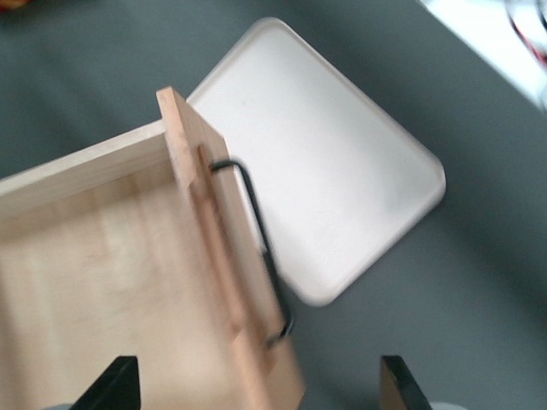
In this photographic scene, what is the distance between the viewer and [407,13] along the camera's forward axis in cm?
60.4

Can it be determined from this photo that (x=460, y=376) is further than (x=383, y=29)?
No

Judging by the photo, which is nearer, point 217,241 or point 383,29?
point 217,241

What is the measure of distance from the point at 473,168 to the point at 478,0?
24.1cm

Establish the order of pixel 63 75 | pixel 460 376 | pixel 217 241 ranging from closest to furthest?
pixel 217 241
pixel 460 376
pixel 63 75

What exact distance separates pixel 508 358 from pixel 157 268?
466 millimetres

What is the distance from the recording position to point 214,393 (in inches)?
14.33

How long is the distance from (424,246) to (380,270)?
0.068 m

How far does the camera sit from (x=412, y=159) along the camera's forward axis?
0.581 metres

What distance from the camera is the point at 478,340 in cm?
53.5

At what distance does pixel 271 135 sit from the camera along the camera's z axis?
62.8cm

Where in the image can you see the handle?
(268,252)

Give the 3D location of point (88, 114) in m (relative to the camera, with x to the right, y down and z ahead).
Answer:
(-0.310, -0.152, 0.696)

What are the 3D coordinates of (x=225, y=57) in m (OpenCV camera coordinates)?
(-0.074, -0.228, 0.646)

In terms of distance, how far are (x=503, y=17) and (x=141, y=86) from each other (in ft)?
1.818

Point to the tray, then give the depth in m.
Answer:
(330,169), 0.603 m

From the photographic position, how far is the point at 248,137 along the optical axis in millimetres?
635

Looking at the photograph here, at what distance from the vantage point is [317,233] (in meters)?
0.596

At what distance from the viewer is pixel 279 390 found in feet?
1.022
